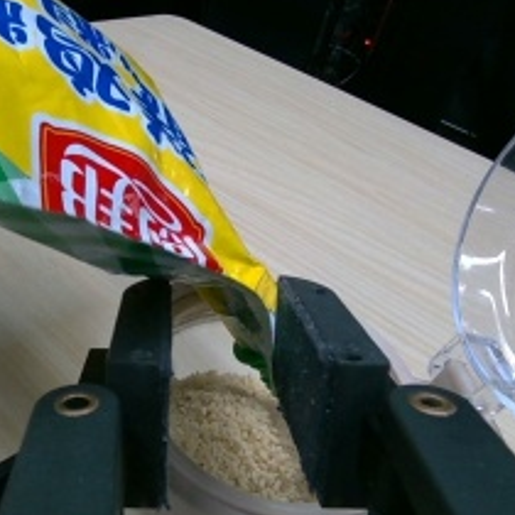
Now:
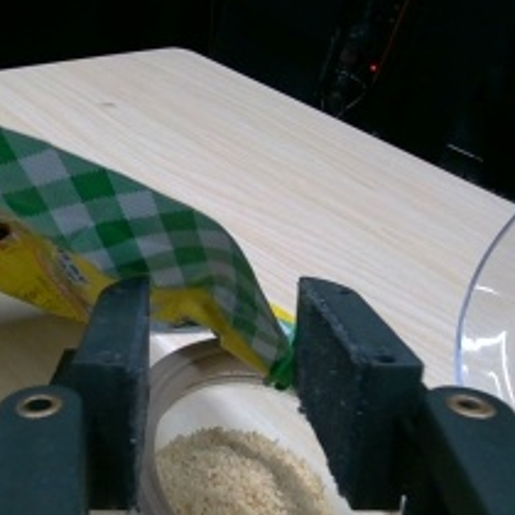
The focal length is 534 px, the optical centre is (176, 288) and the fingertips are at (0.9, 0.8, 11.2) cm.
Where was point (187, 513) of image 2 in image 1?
[184, 450]
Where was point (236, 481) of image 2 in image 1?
[231, 418]
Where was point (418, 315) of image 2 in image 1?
[411, 273]
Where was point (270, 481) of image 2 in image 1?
[266, 418]
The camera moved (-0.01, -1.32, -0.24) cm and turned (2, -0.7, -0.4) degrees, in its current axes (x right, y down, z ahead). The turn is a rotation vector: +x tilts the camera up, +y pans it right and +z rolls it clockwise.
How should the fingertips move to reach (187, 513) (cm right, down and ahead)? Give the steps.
Match in image 1: (184, 450)
Lens distortion: small
Corrected for the turn = (184, 450) rotated by (-2, 0.7, 0.4) degrees = (189, 471)
Shift in y = 471 - 513 = -42 px
Pixels from centre = 471 - 288 = 183 px
Depth = (focal length · move down - pixels from centre · move ahead) / shift = (534 · (-1.32) - 183 · (-0.24)) / (-42) = (-704.88 - (-43.92)) / (-42) = -660.96 / (-42) = 15.7 cm
Right of the camera = (x - centre x) · depth / focal length = (187 - 176) · 15.7 / 534 = 0.3 cm
Down from the camera = (y - centre y) · depth / focal length = (513 - 288) · 15.7 / 534 = 6.6 cm
From the fingertips = (right, down, depth) - fingertips = (0.3, 6.6, 15.7) - (0.9, 0.8, 11.2) = (-0.6, 5.8, 4.5) cm
Would the fingertips close on that exact spot? no
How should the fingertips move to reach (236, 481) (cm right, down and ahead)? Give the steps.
Match in image 1: (231, 418)
Lens distortion: small
Corrected for the turn = (231, 418) rotated by (-2, 0.7, 0.4) degrees = (237, 439)
Shift in y = 439 - 481 = -42 px
Pixels from centre = 439 - 288 = 151 px
Depth = (focal length · move down - pixels from centre · move ahead) / shift = (534 · (-1.32) - 151 · (-0.24)) / (-42) = (-704.88 - (-36.24)) / (-42) = -668.64 / (-42) = 15.9 cm
Right of the camera = (x - centre x) · depth / focal length = (236 - 176) · 15.9 / 534 = 1.8 cm
Down from the camera = (y - centre y) · depth / focal length = (481 - 288) · 15.9 / 534 = 5.7 cm
From the fingertips = (right, down, depth) - fingertips = (1.8, 5.7, 15.9) - (0.9, 0.8, 11.2) = (0.9, 4.9, 4.7) cm
Would the fingertips close on that exact spot? no
